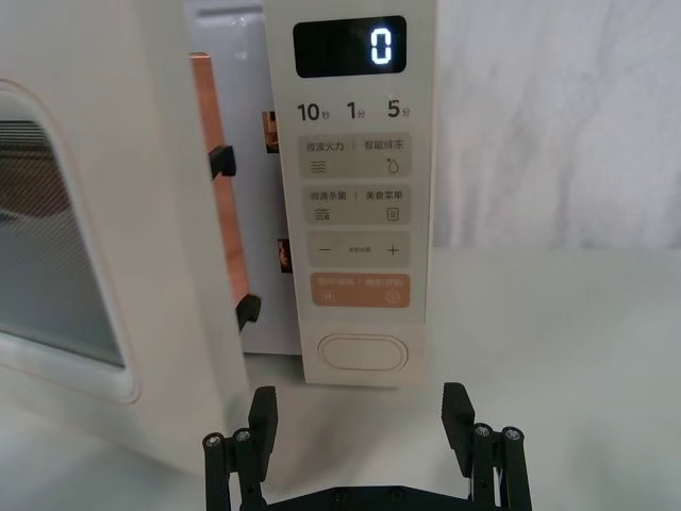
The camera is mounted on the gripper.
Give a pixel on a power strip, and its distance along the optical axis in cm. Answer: Power strip not found
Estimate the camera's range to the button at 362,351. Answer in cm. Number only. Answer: 26.6
